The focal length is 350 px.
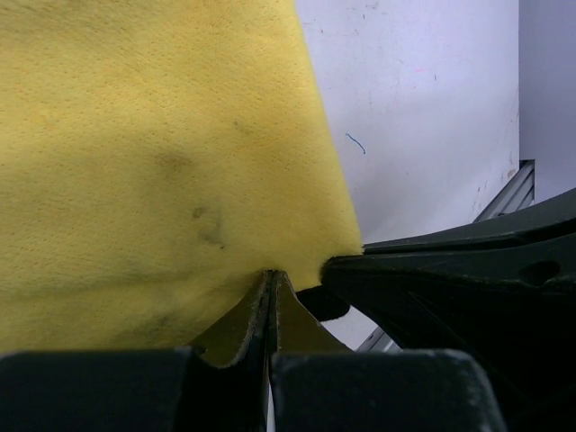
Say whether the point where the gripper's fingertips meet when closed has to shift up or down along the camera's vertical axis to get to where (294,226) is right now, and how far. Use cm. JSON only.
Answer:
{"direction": "up", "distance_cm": 2.2}

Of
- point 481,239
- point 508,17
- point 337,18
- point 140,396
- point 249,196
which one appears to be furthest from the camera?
point 508,17

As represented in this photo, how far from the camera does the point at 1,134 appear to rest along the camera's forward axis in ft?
0.28

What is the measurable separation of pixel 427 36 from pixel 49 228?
29.3 cm

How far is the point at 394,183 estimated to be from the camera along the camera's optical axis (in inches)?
10.14

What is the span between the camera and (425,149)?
29.1 cm

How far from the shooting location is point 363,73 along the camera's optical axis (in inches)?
8.59

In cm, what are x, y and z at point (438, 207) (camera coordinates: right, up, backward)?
(13.3, 1.1, -32.1)

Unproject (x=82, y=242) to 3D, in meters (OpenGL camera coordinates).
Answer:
(-0.060, -0.007, -0.098)

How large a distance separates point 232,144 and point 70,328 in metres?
0.08

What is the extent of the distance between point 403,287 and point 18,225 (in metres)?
0.11

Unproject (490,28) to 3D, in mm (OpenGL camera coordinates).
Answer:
(224, 217, -394)

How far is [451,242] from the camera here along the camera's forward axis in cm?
11.6

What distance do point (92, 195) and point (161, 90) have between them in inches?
1.55

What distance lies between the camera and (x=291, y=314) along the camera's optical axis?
9.7 centimetres

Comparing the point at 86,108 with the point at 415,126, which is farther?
the point at 415,126

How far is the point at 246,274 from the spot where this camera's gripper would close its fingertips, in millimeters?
14

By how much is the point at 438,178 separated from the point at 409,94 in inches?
3.51

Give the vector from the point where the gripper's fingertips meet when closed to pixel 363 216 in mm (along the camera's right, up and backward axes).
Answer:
(54, 26, -82)

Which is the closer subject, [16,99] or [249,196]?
[16,99]

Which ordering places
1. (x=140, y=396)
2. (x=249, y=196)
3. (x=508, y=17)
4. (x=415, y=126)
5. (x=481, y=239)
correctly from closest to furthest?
(x=140, y=396), (x=481, y=239), (x=249, y=196), (x=415, y=126), (x=508, y=17)

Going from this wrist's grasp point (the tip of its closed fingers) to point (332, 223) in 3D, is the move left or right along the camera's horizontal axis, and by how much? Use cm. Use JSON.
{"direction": "right", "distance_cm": 2.3}

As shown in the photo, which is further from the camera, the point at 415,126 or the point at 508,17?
the point at 508,17

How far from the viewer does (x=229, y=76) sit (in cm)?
12.1

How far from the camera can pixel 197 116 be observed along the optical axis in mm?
119

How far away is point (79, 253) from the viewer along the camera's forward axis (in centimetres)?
9.8
